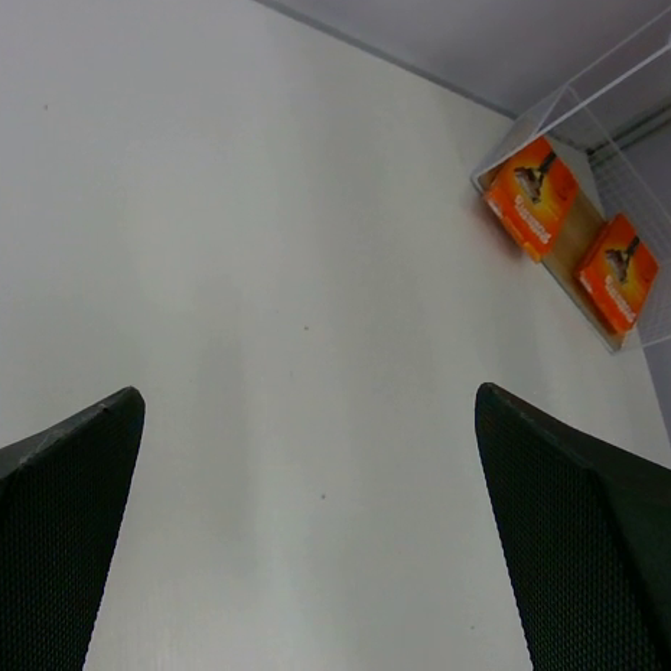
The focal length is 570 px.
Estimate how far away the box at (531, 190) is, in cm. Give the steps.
Real span ≈ 10.3 cm
Opposite edges: (507, 162), (560, 225)
Span in the image = √((560 − 507)² + (225 − 162)²) = 82 px
Distance = focal length × real span ÷ span in the image = 570 × 10.3 ÷ 82 = 71.6 cm
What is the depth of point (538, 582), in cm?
10.7
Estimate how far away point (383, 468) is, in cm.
47.7
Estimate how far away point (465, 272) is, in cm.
62.2
